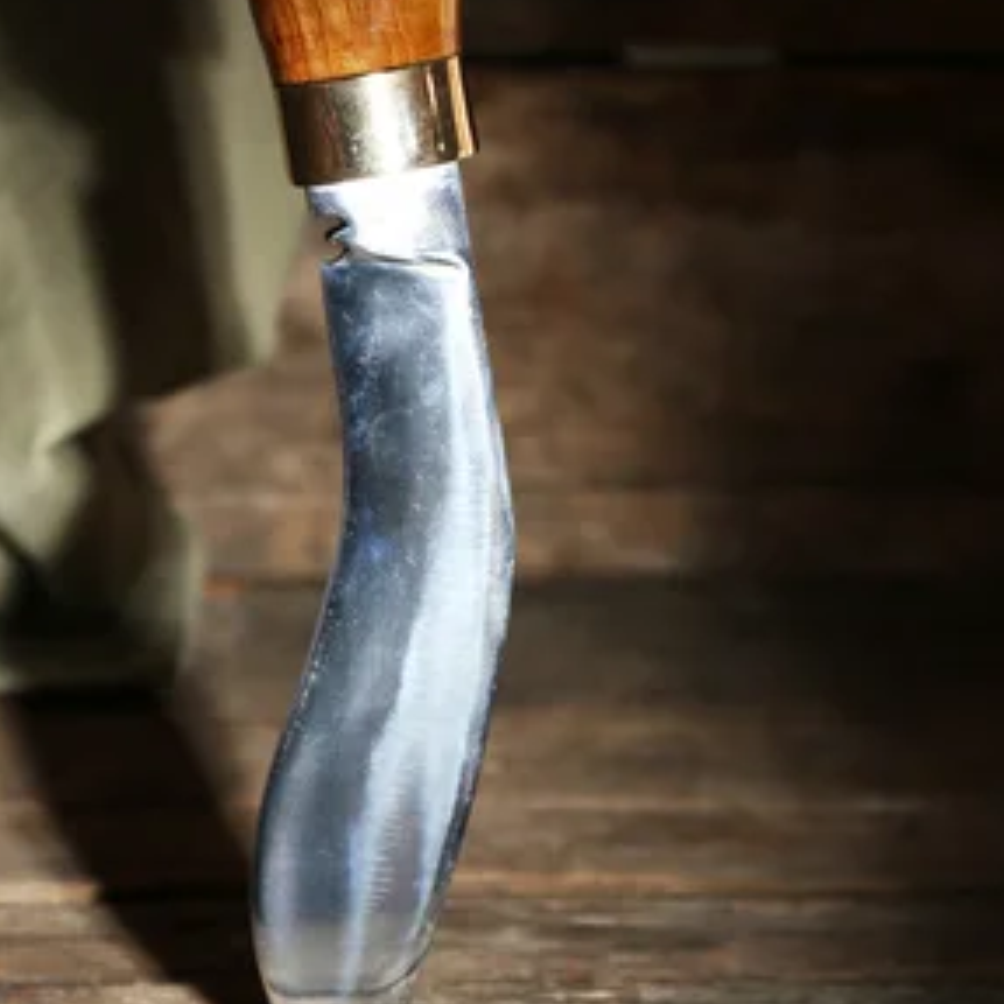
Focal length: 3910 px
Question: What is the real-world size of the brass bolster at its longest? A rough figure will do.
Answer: 3cm.

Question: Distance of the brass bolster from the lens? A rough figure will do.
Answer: 62cm.

